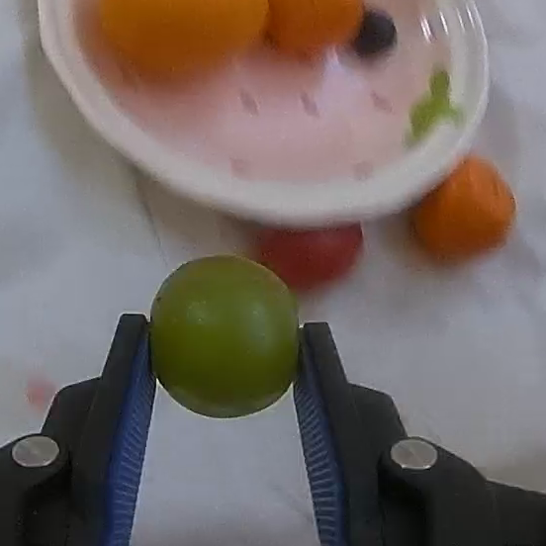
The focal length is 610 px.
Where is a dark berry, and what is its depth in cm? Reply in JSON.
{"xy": [378, 32], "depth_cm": 26.8}
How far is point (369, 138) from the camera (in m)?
0.256
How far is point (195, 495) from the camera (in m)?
0.180
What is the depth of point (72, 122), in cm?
22.0
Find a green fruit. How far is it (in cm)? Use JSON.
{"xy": [224, 335], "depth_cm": 10.8}
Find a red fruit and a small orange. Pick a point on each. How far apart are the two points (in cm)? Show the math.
Red fruit: pixel (309, 253), depth ≈ 21.4 cm
Small orange: pixel (460, 208), depth ≈ 22.5 cm
Difference across the image ≈ 6.4 cm
Depth difference = 22.5 - 21.4 = 1.1 cm
Distance = sqrt(difference across the image^2 + depth difference^2) = sqrt(6.4^2 + 1.1^2) = 6.5 cm
